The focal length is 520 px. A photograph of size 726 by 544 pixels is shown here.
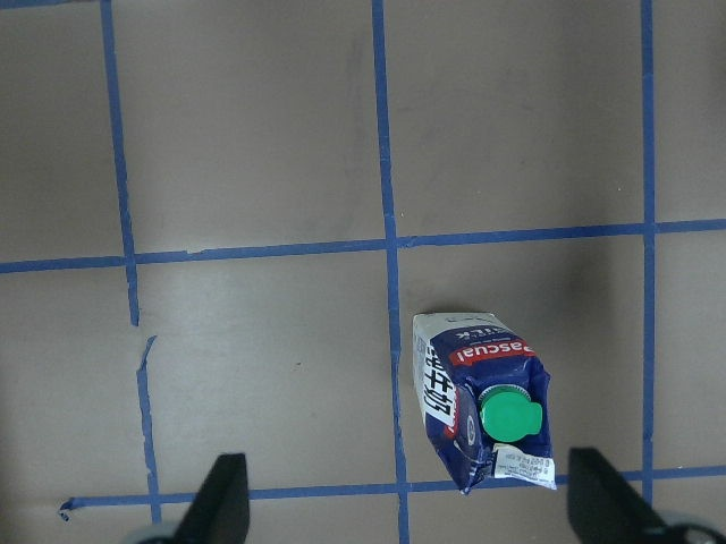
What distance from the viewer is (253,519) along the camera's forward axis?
0.521 m

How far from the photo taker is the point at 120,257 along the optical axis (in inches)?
19.38

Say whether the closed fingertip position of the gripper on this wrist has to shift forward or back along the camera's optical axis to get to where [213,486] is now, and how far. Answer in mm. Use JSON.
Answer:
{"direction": "back", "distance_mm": 35}

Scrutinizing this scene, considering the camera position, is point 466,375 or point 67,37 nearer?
point 466,375

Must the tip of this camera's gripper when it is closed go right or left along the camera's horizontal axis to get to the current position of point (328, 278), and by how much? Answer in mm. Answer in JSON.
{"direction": "left", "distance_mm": 50}

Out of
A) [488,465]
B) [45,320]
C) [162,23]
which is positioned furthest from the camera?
[45,320]

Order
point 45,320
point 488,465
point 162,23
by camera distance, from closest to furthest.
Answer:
point 488,465
point 162,23
point 45,320

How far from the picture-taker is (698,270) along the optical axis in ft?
1.600

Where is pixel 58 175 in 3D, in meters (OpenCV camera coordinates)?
(-0.289, -0.087, 0.484)

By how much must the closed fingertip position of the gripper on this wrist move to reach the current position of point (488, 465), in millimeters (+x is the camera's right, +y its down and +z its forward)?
(59, 56, 150)

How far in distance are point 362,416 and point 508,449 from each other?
218 mm

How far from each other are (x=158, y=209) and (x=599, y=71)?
42.0 cm

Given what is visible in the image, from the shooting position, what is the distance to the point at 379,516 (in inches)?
20.42

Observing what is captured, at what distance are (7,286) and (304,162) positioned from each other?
0.308 metres

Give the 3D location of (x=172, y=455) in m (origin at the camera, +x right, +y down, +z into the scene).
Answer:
(-0.193, 0.183, 0.514)

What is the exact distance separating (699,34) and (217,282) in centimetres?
49.2

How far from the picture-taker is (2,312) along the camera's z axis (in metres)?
0.500

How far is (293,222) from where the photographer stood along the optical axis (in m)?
0.487

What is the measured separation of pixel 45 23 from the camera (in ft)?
1.537

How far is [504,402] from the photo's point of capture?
1.012ft

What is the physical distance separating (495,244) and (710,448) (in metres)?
0.293

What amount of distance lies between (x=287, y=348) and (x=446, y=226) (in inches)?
7.47

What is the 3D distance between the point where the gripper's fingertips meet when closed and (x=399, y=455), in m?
0.373

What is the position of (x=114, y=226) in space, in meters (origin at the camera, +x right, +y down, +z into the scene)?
(-0.239, -0.040, 0.489)

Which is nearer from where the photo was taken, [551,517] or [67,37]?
[67,37]

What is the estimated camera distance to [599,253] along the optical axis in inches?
19.17
